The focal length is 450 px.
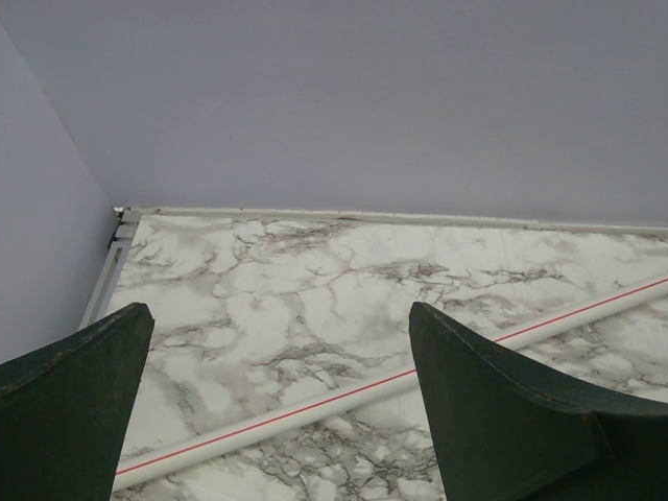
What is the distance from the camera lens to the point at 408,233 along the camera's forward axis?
634 millimetres

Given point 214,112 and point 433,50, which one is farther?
point 214,112

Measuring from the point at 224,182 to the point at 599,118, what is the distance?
0.46 m

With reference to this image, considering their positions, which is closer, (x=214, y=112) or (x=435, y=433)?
(x=435, y=433)

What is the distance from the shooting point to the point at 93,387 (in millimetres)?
101

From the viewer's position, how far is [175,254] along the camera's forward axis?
2.005 ft

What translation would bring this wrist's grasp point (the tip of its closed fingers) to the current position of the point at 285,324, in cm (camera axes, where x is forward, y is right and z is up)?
(40.2, -4.2, -7.0)

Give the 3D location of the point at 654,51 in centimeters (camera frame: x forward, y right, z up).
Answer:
(44.9, 30.2, 18.8)

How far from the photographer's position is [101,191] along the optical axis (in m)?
0.65

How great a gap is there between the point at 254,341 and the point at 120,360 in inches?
16.83

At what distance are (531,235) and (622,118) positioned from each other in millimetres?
179

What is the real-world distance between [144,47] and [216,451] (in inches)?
16.85

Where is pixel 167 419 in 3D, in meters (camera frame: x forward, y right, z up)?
(0.481, -0.184, -0.186)

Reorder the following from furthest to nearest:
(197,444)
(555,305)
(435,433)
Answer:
1. (555,305)
2. (197,444)
3. (435,433)

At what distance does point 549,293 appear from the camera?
1.901 ft

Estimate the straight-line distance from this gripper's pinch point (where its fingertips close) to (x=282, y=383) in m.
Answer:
0.38

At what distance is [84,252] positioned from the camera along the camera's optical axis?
608 mm

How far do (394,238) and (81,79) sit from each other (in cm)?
43.3

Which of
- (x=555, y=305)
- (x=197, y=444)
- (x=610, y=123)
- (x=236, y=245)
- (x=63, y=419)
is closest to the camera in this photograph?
(x=63, y=419)

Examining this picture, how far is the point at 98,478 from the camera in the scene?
0.10m

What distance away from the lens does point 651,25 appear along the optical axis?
0.43 meters

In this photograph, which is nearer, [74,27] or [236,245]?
[74,27]

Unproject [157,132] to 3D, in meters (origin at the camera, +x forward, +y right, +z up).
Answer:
(0.559, -0.225, 0.150)

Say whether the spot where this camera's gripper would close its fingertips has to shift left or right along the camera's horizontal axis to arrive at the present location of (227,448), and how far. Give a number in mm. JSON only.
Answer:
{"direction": "left", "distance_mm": 91}

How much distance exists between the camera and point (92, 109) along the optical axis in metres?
0.53

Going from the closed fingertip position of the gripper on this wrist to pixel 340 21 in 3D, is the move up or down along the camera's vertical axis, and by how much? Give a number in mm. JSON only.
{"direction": "up", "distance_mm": 240}

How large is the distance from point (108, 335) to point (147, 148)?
1.743 ft
